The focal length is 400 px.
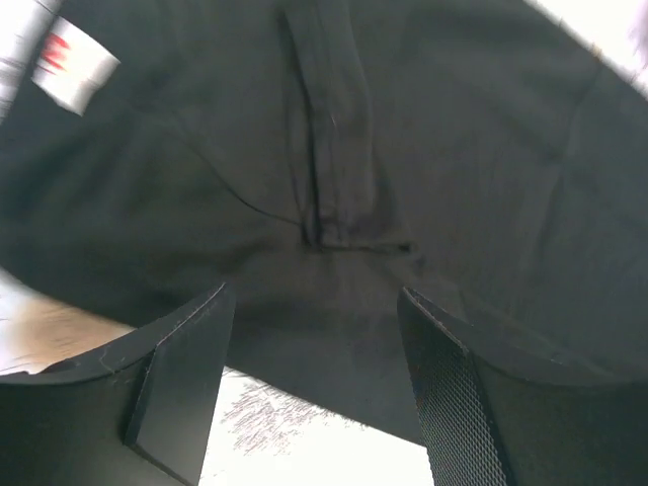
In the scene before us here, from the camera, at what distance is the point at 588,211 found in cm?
30.3

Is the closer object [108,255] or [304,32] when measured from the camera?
[108,255]

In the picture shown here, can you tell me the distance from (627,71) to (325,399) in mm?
355

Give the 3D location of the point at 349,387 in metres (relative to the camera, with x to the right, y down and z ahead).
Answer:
(0.019, 0.079, 0.223)

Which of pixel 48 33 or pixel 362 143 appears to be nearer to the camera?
pixel 48 33

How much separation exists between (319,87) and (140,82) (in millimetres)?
92

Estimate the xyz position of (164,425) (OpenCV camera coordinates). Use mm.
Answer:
(-33, 39, 85)

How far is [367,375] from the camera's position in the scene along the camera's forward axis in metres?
0.227

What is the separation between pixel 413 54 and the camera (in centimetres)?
24.3

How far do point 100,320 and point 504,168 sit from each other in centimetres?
25.9

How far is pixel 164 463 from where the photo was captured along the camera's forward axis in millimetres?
86

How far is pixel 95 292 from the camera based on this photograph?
17.7 cm

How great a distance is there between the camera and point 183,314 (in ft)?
0.361

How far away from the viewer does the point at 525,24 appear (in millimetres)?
280

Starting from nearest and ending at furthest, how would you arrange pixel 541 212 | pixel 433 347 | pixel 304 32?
pixel 433 347 < pixel 304 32 < pixel 541 212

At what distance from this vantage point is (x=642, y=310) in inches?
12.86

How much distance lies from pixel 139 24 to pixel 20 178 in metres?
0.088

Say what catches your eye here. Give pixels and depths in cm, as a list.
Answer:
- black cloth (335, 182): 22.2 cm
